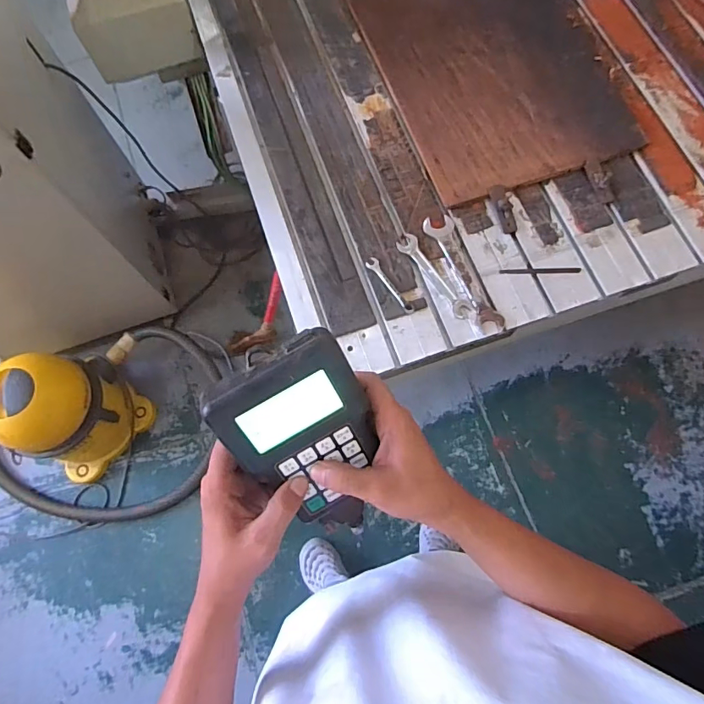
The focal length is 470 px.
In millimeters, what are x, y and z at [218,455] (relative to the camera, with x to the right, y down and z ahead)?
(-103, 80, 365)

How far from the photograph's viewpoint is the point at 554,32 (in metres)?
1.06

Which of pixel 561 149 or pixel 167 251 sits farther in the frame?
pixel 167 251

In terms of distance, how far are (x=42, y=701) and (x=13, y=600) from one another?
29.7 cm

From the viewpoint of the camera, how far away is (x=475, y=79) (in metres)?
1.00

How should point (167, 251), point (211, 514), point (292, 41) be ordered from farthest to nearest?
point (167, 251)
point (292, 41)
point (211, 514)

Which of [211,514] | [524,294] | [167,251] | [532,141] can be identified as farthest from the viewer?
[167,251]

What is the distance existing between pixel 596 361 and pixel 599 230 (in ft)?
2.62

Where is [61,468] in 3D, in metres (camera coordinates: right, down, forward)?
(-0.966, 0.387, 1.567)

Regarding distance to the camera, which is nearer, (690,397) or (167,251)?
(690,397)

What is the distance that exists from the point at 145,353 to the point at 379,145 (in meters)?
1.08

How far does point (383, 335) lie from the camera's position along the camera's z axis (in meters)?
0.85

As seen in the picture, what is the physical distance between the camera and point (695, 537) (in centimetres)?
142.9

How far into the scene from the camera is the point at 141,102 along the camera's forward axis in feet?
6.38

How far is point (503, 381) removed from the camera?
5.114 feet

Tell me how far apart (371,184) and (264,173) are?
8.70 inches

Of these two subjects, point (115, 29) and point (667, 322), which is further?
point (667, 322)

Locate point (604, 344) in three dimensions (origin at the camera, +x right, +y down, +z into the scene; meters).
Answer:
(0.847, -0.024, 1.581)

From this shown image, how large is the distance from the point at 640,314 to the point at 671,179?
76.8cm

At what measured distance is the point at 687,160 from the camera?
94.9cm

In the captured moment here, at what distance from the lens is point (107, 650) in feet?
4.51

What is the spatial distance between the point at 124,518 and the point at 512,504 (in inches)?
48.12

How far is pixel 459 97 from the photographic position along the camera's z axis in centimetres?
99.1
